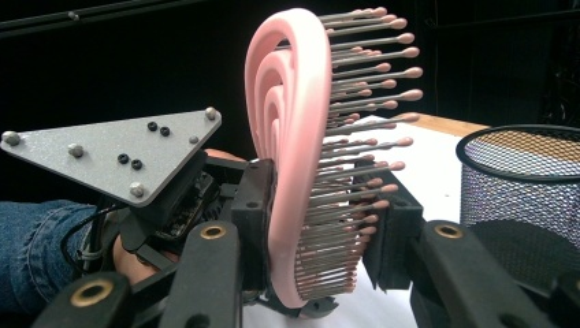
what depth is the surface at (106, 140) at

6 in

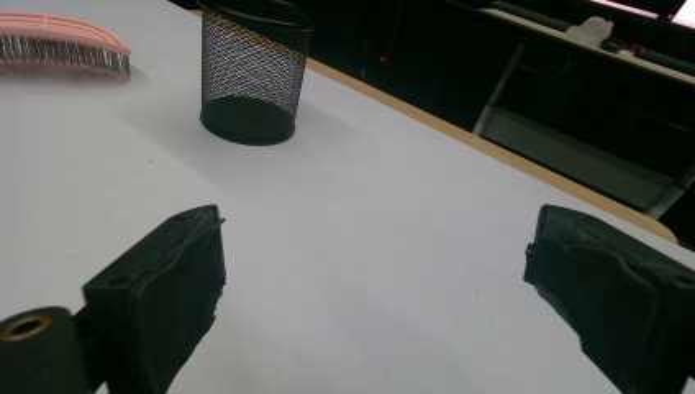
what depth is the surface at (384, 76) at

83 in

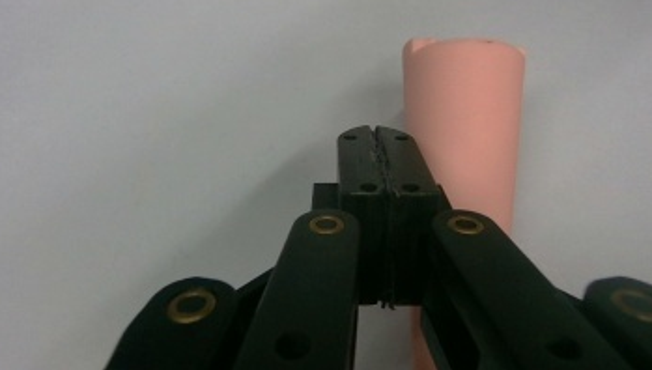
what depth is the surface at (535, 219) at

5 in

